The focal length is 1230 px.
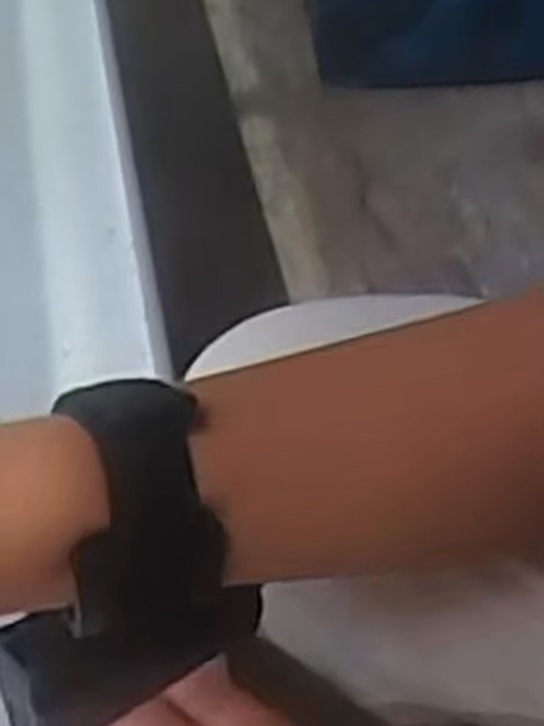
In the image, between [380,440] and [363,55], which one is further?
[363,55]

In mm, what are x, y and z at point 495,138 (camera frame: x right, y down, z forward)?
(207, -207, 1122)

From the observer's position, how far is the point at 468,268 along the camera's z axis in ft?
3.161

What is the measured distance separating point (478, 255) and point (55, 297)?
19.38 inches

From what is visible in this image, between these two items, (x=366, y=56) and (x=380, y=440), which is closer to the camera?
(x=380, y=440)

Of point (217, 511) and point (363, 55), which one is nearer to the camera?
point (217, 511)

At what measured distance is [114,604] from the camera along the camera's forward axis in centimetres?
30.2

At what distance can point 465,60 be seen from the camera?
1092 mm

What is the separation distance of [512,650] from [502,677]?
10 mm

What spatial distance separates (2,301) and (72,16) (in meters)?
0.320

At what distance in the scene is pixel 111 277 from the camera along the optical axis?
553 millimetres

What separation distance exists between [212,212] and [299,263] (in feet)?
1.457

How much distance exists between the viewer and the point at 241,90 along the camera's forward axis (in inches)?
46.52

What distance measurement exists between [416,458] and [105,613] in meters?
0.086

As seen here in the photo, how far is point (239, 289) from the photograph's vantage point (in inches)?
57.27

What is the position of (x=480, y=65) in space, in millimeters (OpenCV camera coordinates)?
(190, -270, 1097)

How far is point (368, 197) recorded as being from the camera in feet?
3.597

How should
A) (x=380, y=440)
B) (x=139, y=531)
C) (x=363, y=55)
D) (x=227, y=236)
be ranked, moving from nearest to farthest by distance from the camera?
1. (x=139, y=531)
2. (x=380, y=440)
3. (x=363, y=55)
4. (x=227, y=236)

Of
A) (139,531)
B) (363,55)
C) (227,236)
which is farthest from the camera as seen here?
(227,236)

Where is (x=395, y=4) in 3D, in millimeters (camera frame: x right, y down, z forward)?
(108, -313, 1048)

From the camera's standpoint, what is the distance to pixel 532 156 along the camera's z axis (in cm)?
109.4

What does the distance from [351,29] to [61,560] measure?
864mm

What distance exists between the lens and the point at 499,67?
43.20 inches
